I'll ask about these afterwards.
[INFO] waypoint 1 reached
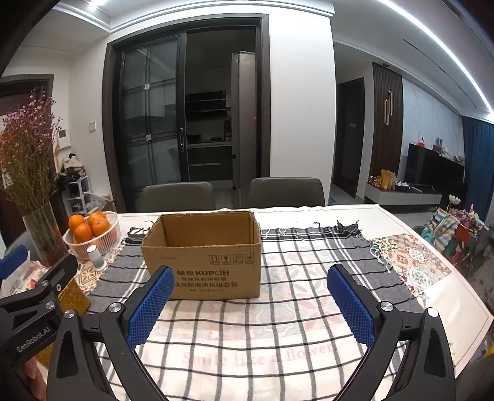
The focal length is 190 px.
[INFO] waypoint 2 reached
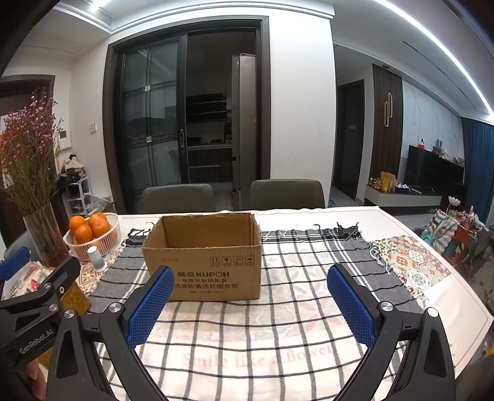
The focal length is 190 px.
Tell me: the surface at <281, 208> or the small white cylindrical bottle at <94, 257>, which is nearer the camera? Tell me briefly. It's the small white cylindrical bottle at <94, 257>.
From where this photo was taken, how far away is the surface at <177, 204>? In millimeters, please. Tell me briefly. I'd say 829 millimeters.
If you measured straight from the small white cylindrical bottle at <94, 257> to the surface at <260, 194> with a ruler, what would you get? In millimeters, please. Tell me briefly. Somewhere around 727 millimeters.
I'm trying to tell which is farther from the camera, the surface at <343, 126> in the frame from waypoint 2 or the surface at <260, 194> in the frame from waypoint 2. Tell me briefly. The surface at <343, 126> in the frame from waypoint 2, it's more distant.
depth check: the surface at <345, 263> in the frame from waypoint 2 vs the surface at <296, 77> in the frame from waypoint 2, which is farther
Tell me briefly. The surface at <296, 77> in the frame from waypoint 2, by depth.
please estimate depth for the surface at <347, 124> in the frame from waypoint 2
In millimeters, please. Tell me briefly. Roughly 2877 millimeters.
